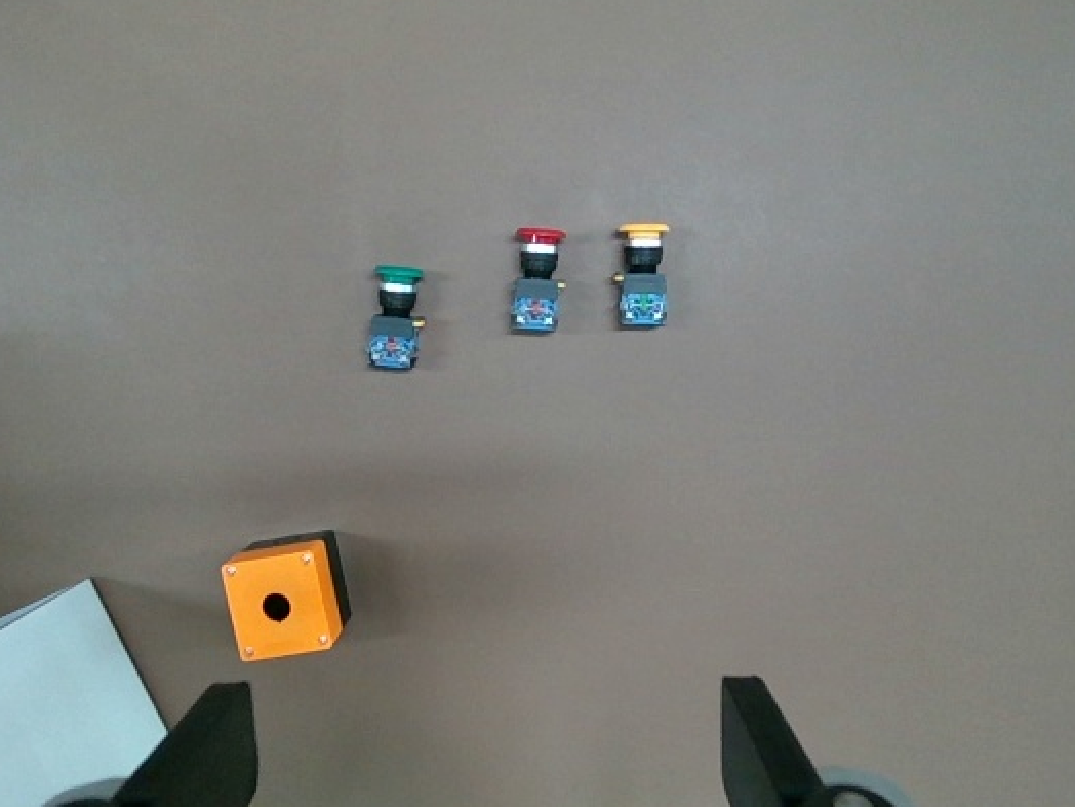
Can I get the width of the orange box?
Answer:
8.7cm
